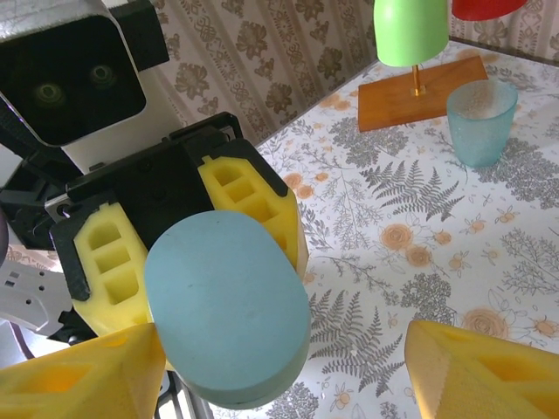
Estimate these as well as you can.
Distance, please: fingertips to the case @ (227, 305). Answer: Approximately 1.9cm.
